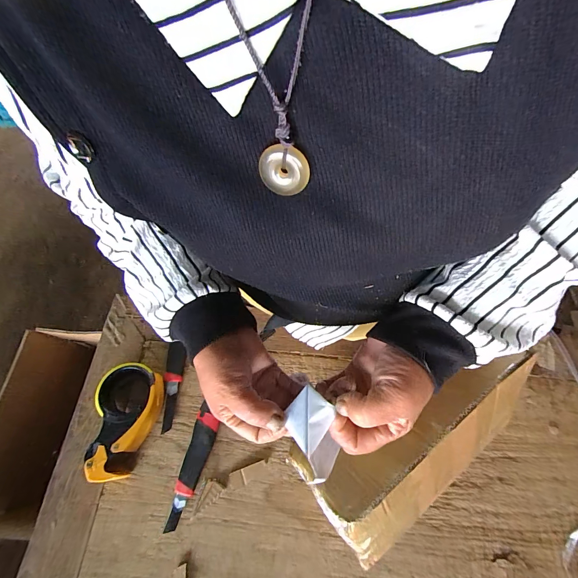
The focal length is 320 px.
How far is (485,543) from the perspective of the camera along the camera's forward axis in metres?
0.47

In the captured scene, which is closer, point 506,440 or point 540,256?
point 540,256

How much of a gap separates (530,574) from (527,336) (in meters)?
0.45

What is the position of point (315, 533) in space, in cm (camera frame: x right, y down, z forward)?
(4.0, 36.6, 46.6)

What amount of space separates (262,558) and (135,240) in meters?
0.47

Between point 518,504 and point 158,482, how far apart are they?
0.57 meters

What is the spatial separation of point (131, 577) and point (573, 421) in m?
0.74

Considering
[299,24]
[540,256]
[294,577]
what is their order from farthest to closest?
[294,577]
[540,256]
[299,24]

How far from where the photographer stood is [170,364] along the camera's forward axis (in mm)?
560

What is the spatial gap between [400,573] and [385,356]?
16.45 inches

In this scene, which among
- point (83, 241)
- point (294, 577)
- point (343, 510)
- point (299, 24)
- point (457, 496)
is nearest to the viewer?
point (299, 24)

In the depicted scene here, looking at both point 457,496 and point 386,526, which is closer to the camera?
point 386,526

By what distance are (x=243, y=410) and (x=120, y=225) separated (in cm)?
21.6

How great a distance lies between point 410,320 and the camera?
0.26m

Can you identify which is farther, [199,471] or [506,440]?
[506,440]

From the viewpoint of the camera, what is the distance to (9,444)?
671 mm

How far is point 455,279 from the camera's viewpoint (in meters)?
0.25

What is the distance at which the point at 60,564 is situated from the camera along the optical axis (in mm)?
429

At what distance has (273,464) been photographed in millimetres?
505

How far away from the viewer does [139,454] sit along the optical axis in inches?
19.61

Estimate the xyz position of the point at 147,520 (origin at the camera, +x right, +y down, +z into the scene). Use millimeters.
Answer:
(-212, 346, 463)

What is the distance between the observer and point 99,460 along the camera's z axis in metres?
0.44

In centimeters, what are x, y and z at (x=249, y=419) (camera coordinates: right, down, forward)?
(-3.3, 10.8, 25.9)
